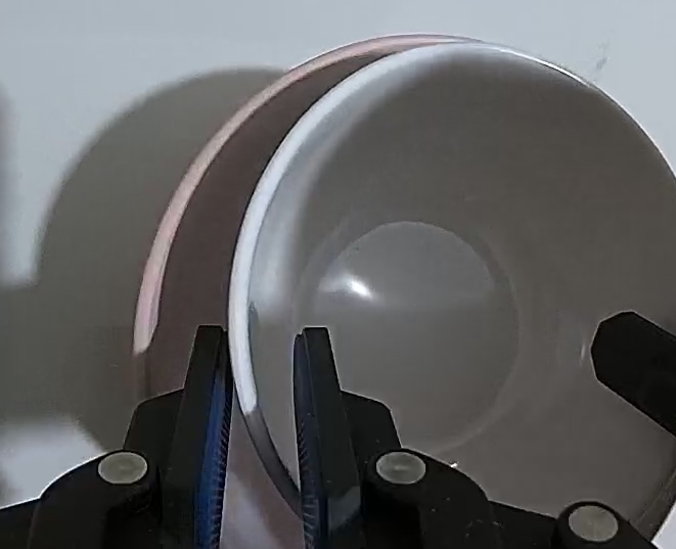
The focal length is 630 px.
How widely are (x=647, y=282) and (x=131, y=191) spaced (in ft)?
0.528

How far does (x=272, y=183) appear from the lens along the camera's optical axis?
110 millimetres

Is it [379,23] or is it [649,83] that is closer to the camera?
[379,23]

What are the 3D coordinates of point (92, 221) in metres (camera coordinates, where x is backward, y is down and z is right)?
(-0.196, -0.016, -0.081)

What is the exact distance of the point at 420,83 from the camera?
0.425 ft

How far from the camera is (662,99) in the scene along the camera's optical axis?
274 millimetres

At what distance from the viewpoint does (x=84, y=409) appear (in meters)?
0.187

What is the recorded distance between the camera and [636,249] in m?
0.151

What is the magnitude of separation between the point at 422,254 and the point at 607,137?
6.1 centimetres

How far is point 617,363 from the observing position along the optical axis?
0.141m

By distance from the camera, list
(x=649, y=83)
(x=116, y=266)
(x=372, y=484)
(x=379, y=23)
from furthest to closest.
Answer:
(x=649, y=83)
(x=379, y=23)
(x=116, y=266)
(x=372, y=484)

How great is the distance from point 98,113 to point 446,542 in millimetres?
184

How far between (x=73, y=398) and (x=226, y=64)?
0.422ft

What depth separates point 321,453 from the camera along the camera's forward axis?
0.288 feet

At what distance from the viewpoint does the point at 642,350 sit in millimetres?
133

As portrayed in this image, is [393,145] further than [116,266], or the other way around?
[116,266]

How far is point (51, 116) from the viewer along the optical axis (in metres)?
0.196

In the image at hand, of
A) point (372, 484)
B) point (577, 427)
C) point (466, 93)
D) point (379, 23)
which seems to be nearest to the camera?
point (372, 484)

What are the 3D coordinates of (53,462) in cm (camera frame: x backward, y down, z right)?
(-18.2, 6.3, -8.9)

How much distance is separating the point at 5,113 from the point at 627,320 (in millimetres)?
203

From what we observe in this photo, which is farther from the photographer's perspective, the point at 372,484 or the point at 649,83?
the point at 649,83

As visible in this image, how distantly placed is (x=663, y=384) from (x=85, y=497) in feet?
0.376

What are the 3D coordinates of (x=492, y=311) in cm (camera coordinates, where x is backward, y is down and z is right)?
(-18.2, 1.2, 4.6)
